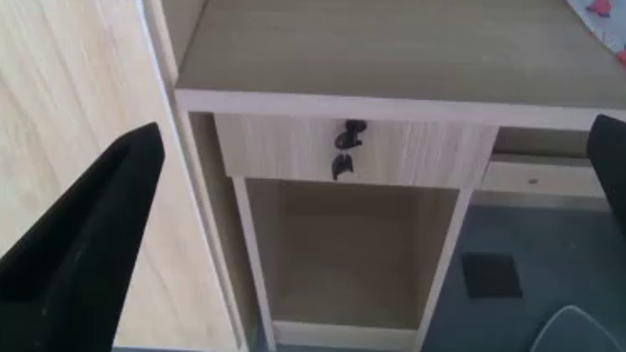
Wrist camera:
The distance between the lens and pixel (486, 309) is 1035 mm.
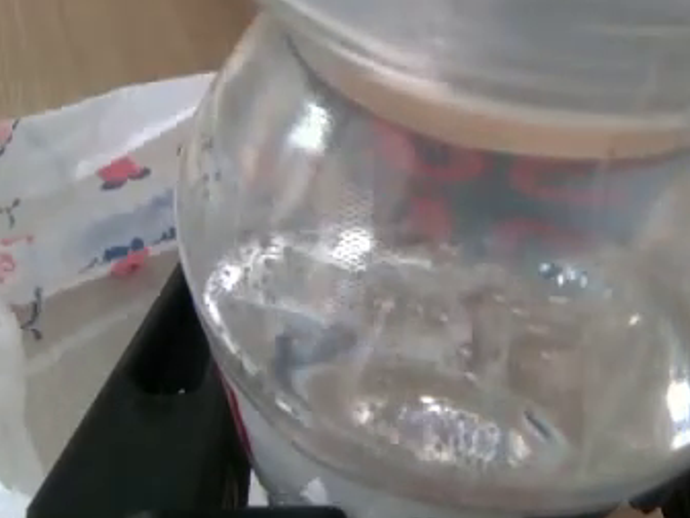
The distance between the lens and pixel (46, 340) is 388 mm.
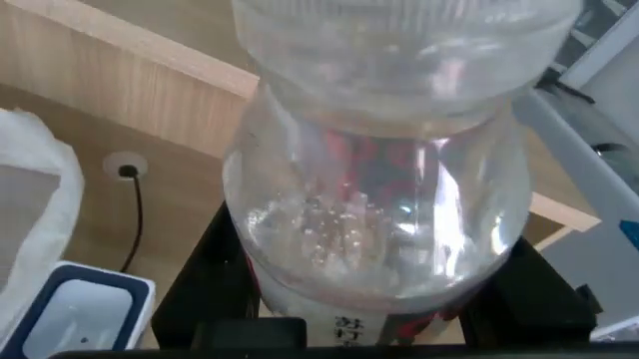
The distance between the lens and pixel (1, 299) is 237 mm.
